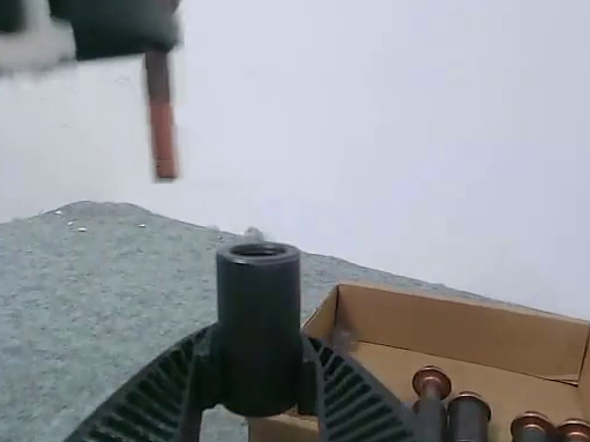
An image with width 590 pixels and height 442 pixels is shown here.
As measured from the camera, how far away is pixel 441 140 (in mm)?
453

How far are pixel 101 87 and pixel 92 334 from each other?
1.205ft

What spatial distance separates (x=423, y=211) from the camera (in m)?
0.476

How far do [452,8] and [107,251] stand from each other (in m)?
0.371

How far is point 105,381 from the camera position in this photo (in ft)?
0.983

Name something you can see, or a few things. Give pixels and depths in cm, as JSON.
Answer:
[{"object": "cardboard box", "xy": [465, 330], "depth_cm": 34.0}, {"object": "black sleeve", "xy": [258, 304], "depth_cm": 10.6}]

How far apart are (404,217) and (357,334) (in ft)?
0.515

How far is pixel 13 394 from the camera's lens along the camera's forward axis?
0.940 feet

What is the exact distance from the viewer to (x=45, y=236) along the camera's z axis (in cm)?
54.4

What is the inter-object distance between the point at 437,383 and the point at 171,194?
0.418 meters

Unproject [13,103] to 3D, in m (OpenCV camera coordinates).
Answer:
(-0.383, -0.160, 0.704)

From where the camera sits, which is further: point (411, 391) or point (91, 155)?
point (91, 155)

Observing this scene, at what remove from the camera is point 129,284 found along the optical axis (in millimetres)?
426

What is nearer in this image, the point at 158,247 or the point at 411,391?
the point at 411,391

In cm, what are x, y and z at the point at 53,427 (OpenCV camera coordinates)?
(-12.3, 10.6, 26.2)

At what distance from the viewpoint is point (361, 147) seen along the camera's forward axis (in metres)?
0.488

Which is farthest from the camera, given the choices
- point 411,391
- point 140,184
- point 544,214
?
point 140,184

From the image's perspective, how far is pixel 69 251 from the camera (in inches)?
19.76
